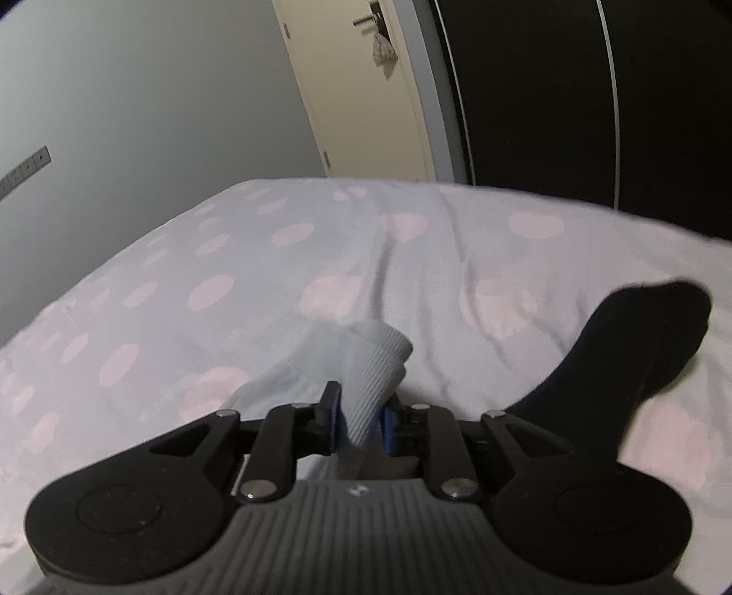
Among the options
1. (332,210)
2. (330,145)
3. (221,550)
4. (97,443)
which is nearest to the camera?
(221,550)

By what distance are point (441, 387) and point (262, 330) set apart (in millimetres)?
168

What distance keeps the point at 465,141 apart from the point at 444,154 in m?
0.12

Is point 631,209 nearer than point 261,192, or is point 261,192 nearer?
point 261,192

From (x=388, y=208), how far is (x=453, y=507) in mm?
433

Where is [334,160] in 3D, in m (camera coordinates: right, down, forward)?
(-0.172, -0.898, 1.969)

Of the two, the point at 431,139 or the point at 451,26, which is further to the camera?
the point at 431,139

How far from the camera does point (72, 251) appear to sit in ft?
3.76

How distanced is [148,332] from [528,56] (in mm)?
1394

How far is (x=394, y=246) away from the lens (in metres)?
0.36

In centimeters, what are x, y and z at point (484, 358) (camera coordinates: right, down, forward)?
(8.1, 3.5, 21.4)

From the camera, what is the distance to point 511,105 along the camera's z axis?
3.550ft

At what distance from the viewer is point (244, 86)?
4.965 feet

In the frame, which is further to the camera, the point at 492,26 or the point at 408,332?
the point at 492,26

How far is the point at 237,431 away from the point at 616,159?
4.437ft

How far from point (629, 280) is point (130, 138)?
6.023 feet

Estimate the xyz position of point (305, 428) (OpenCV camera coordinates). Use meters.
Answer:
(-0.017, 0.036, 0.095)

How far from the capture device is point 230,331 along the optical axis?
0.31 metres

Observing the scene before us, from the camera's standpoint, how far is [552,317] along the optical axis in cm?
22.3

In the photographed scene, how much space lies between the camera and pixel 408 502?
5.2 cm

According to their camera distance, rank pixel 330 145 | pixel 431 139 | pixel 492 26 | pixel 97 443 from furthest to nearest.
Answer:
pixel 330 145
pixel 431 139
pixel 492 26
pixel 97 443

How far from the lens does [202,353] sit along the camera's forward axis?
0.950 feet

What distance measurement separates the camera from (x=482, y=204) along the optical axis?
39.7 centimetres
